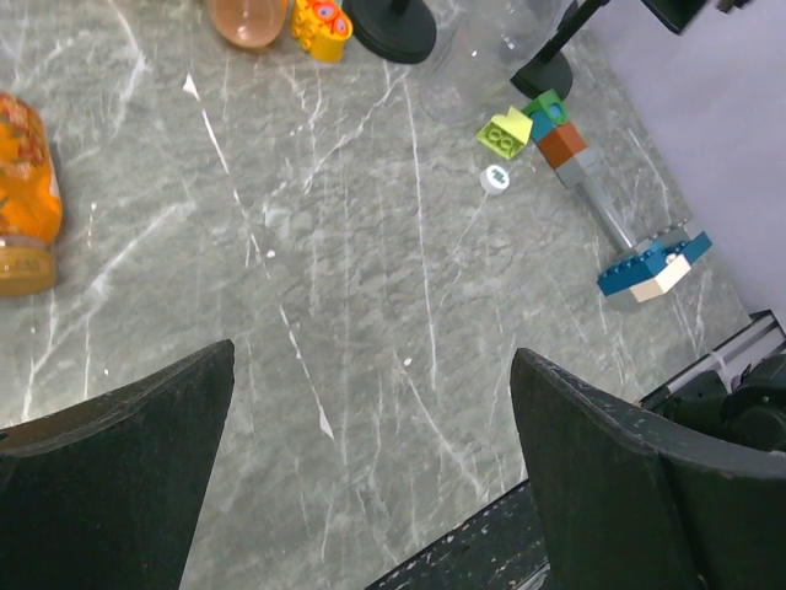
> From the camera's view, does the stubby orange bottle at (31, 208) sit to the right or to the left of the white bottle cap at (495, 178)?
left
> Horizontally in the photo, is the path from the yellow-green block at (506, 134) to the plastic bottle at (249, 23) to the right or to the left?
left
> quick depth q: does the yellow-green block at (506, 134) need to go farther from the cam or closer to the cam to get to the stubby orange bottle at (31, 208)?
closer
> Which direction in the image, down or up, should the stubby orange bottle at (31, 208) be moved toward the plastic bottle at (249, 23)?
up
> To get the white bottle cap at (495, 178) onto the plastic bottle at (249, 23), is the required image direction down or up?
up
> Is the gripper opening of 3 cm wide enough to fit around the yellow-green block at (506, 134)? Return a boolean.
false
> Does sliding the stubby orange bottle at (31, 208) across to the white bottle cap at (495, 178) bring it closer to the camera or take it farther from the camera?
farther
